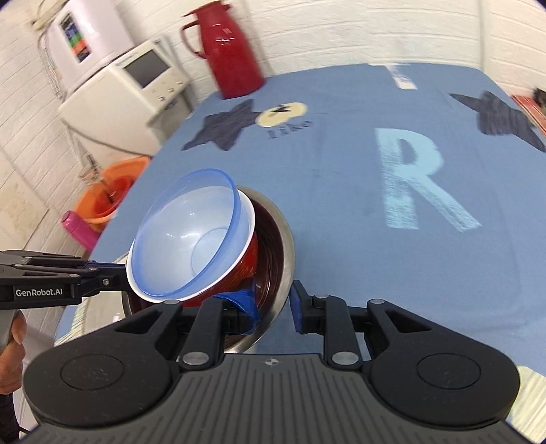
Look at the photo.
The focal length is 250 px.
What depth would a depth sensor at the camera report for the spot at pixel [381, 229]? Roughly 265 mm.
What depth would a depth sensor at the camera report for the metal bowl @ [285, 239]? Roughly 144 mm.
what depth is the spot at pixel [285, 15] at Roughly 534 mm.
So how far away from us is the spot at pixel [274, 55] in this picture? Roughly 646 mm.
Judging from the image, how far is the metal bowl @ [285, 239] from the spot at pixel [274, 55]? Roughly 712 mm.
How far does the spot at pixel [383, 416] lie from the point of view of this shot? Roughly 36 mm.
